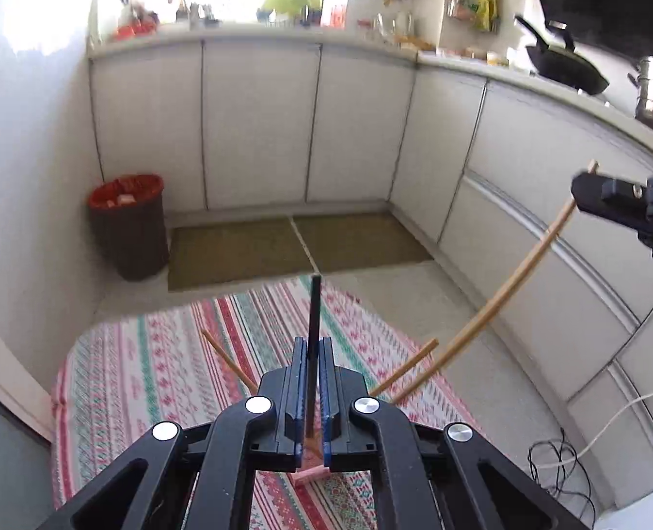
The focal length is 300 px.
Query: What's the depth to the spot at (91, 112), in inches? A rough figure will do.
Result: 26 in.
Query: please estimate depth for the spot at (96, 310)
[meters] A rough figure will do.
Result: 0.72 m.
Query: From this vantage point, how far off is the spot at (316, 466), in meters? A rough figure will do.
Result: 0.23 m.
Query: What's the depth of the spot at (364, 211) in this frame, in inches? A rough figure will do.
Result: 54 in.
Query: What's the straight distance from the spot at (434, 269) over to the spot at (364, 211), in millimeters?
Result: 438 mm.
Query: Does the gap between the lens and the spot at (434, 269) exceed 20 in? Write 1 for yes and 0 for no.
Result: 1
